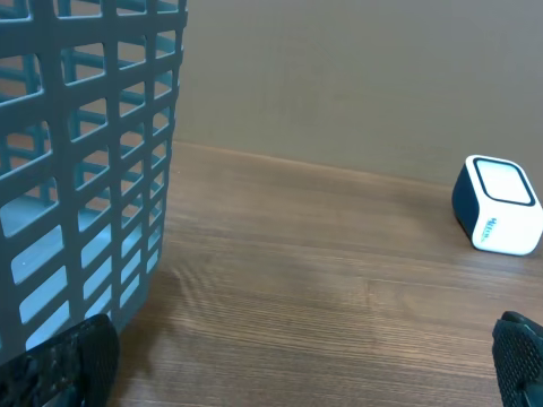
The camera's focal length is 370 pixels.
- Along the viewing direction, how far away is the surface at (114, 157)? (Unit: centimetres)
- 19.3 cm
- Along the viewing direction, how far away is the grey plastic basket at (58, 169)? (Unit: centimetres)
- 14.9 cm
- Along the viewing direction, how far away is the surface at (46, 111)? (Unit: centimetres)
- 13.4 cm
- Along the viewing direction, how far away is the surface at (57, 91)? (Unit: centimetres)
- 13.6 cm
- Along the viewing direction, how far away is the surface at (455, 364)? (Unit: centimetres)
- 29.6 cm
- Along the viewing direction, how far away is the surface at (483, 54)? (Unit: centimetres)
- 50.3 cm
